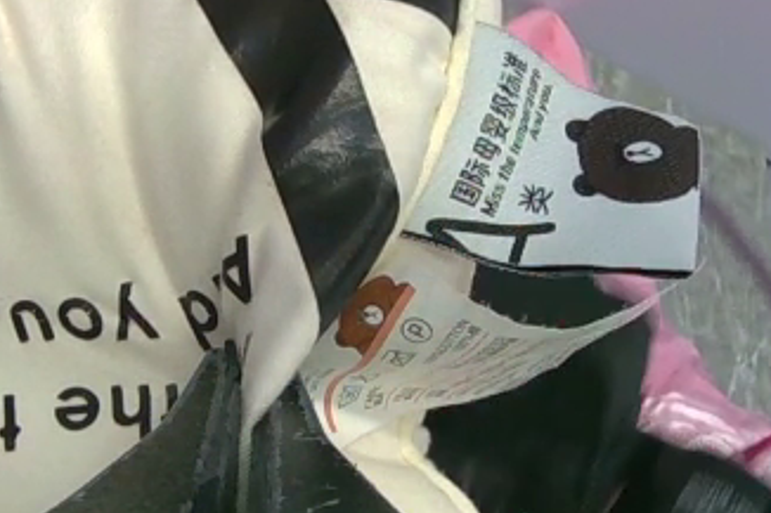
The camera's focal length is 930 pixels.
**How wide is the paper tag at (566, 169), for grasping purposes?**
4.3 centimeters

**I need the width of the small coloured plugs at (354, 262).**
no small coloured plugs in this image

